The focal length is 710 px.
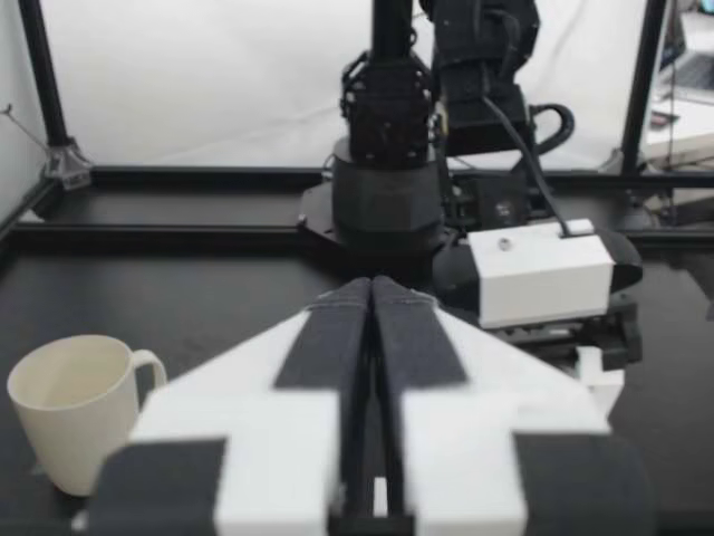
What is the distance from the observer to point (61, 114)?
0.867 m

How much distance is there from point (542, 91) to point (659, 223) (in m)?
0.222

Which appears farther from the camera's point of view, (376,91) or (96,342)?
(376,91)

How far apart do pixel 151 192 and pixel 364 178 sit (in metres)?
0.317

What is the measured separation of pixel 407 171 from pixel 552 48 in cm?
32.5

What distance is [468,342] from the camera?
8.4 cm

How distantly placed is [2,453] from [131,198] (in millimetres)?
419

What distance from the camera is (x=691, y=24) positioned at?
5.502ft

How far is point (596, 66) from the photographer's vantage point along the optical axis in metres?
0.883

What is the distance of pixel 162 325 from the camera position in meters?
0.626

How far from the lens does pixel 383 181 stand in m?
0.684

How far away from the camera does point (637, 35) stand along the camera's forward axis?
2.830ft

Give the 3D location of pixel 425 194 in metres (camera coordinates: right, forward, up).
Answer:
(0.045, 0.695, 0.068)

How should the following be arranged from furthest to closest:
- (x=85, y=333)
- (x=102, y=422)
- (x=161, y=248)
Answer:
1. (x=161, y=248)
2. (x=85, y=333)
3. (x=102, y=422)

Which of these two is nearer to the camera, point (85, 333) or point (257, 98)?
point (85, 333)

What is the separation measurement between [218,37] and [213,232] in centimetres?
27.2

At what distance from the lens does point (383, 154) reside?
0.662 meters

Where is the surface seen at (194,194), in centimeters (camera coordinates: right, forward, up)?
(-22.3, 86.1, 8.4)

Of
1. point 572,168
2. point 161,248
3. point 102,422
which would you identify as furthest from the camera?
point 572,168

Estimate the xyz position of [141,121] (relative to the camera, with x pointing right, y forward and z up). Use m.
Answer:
(-0.307, 0.917, 0.185)

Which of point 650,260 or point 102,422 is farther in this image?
point 650,260

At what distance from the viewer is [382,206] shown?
0.698m

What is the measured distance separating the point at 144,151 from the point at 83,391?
51.7 cm
